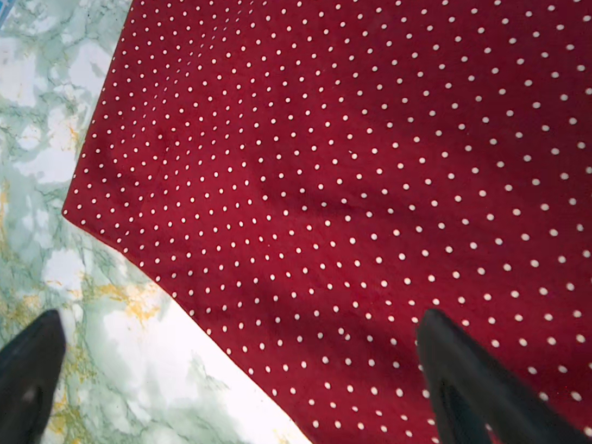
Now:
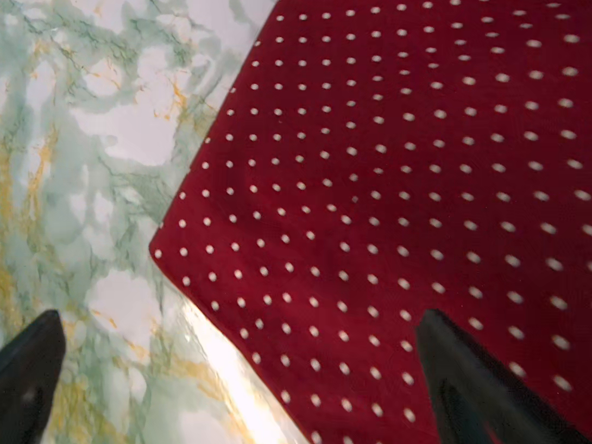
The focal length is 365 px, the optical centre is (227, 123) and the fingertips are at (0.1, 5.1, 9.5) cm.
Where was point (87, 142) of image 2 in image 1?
[27, 181]
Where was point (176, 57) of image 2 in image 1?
[68, 110]
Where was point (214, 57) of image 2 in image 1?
[89, 103]
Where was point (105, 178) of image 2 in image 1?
[40, 199]
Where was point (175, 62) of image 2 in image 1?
[68, 113]
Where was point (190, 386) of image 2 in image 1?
[105, 299]
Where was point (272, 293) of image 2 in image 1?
[133, 215]
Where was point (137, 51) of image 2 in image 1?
[46, 114]
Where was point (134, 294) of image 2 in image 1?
[68, 261]
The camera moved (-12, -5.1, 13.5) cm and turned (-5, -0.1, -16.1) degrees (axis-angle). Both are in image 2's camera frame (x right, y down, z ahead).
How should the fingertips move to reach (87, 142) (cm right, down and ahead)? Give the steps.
In image 1: (27, 181)
Lens distortion: small
With the camera's turn undone = (27, 181) rotated by (5, 0.1, 16.1) degrees = (25, 92)
Disparity in x = 25 - 87 = -62 px
Pixels from centre = 25 - 227 = -202 px
Depth = (focal length * move right - pixels from centre * move ahead) / disparity = (365 * (-12) - (-202) * 13.5) / (-62) = (-4380 - (-2727)) / (-62) = -1653 / (-62) = 26.7 cm
Right of the camera = (x - centre x) * depth / focal length = (87 - 227) * 26.7 / 365 = -10.2 cm
Down from the camera = (y - centre y) * depth / focal length = (142 - 123) * 26.7 / 365 = 1.4 cm
Offset = (right, down, depth) - fingertips = (-10.2, 1.4, 26.7) - (0.1, 5.1, 9.5) = (-10.3, -3.7, 17.2) cm
Between the fingers? no
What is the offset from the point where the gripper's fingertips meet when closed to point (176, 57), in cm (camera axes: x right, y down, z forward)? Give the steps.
In image 1: (68, 110)
Lens distortion: small
With the camera's turn undone = (68, 110) rotated by (5, 0.1, 16.1) degrees = (81, 34)
Disparity in x = 81 - 176 = -95 px
Pixels from centre = 81 - 227 = -146 px
Depth = (focal length * move right - pixels from centre * move ahead) / disparity = (365 * (-12) - (-146) * 13.5) / (-95) = (-4380 - (-1971)) / (-95) = -2409 / (-95) = 25.4 cm
Right of the camera ~ -3.6 cm
Down from the camera ~ -4.3 cm
Offset = (right, down, depth) - fingertips = (-3.6, -4.3, 25.4) - (0.1, 5.1, 9.5) = (-3.7, -9.4, 15.9) cm
Between the fingers? no
